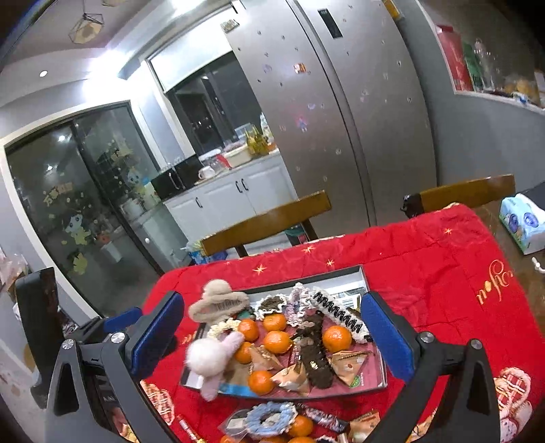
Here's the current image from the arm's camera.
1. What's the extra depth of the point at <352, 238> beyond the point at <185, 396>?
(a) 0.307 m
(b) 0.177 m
b
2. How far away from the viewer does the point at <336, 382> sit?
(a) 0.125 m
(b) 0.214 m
b
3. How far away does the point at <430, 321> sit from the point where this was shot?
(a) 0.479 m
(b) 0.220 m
b
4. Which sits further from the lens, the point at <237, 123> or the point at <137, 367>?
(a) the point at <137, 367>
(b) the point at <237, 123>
b
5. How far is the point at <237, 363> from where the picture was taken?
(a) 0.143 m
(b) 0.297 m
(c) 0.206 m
b
